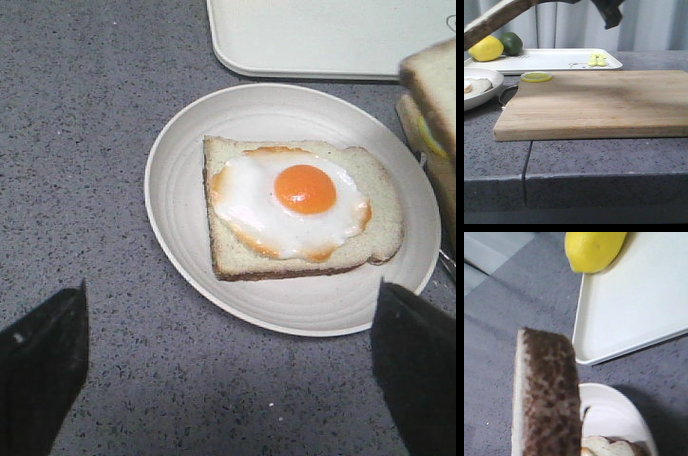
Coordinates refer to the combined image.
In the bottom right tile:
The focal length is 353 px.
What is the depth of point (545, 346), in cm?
10.3
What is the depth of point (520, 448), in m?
0.09
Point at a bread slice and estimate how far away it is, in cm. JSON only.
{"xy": [546, 418], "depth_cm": 9.3}
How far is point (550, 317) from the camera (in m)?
0.47
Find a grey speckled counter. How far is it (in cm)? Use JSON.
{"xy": [481, 353], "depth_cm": 62.6}
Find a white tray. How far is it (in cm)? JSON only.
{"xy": [674, 290], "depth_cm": 31.3}
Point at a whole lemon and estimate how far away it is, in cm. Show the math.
Position in the image: (594, 244)
Endpoints: (564, 249), (620, 249)
Apparent size = 620 − 564 = 56 px
Actual size ≈ 6.1 cm
Distance from the camera = focal length × actual size / apparent size = 353 × 6.1 / 56 = 38.5 cm
